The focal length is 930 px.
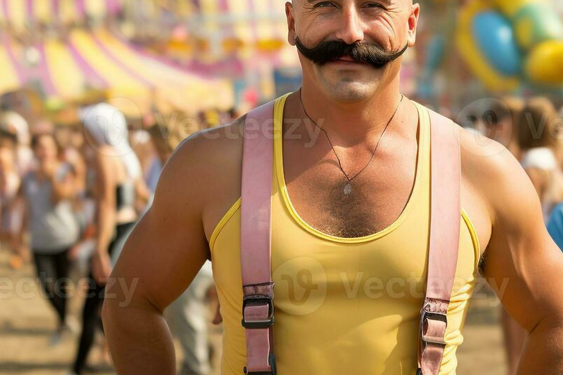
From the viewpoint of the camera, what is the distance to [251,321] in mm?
1745

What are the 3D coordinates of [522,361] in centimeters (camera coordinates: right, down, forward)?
(50, 36, 194)

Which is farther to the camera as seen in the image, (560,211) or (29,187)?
(29,187)

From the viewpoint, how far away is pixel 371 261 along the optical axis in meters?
1.75

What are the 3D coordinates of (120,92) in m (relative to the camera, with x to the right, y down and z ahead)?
(-4.83, -2.86, 28.43)

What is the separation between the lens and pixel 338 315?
1.77 metres

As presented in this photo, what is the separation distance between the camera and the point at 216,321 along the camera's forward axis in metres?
2.07

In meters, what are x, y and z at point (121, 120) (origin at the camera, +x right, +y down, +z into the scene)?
(-1.11, -0.47, 6.60)

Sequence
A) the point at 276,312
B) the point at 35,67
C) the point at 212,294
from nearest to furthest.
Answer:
the point at 276,312 → the point at 212,294 → the point at 35,67

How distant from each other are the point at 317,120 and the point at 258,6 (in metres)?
47.3

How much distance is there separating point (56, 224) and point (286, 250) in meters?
6.24

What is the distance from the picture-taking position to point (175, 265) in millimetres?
1911

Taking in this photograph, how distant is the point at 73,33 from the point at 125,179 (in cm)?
2610

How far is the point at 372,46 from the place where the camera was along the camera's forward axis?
1790 millimetres

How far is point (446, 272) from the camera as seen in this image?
1747 millimetres

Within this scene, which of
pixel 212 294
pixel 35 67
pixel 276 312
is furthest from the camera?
pixel 35 67

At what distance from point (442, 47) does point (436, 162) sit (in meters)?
24.2

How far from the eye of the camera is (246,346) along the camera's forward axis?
180cm

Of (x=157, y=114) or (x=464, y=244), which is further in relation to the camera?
(x=157, y=114)

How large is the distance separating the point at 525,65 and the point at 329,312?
840 inches

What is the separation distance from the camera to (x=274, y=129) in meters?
1.93

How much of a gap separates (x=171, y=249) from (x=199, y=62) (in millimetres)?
39167

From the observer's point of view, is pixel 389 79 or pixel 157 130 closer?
pixel 389 79
